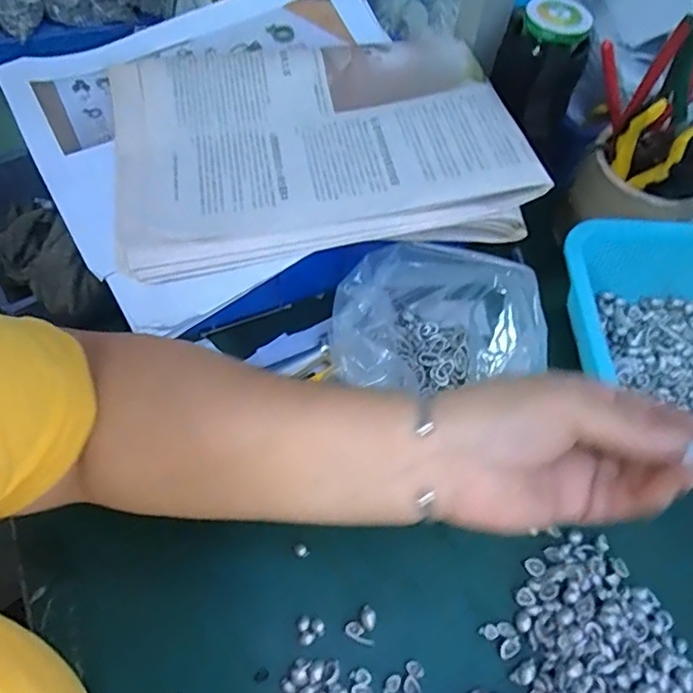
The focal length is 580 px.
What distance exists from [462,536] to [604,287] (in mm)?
247

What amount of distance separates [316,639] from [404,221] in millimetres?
263

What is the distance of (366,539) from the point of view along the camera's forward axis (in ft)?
1.238

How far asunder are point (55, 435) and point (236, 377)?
3.27 inches

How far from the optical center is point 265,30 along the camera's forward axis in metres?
0.473

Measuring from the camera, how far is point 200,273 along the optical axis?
0.361m

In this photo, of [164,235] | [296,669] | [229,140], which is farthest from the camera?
[229,140]

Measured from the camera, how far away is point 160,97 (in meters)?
0.428

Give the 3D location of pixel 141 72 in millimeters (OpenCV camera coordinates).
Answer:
(-158, -212, 446)

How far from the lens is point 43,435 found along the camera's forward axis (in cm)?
23.5

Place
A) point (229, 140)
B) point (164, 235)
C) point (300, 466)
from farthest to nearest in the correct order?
1. point (229, 140)
2. point (164, 235)
3. point (300, 466)

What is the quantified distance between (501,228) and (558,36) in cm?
14.8

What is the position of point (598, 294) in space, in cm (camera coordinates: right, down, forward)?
(21.2, -4.3, 48.5)

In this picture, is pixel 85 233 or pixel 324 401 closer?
pixel 324 401

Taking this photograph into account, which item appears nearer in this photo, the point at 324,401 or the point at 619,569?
the point at 324,401

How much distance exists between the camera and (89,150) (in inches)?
16.51

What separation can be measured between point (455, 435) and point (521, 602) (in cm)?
17.9

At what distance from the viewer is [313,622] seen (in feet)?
1.142

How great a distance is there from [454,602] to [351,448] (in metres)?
0.170

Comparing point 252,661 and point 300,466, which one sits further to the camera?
point 252,661

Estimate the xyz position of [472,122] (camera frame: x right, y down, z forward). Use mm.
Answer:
(90, -161, 413)

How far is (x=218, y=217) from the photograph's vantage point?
0.378 meters

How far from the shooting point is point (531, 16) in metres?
0.418
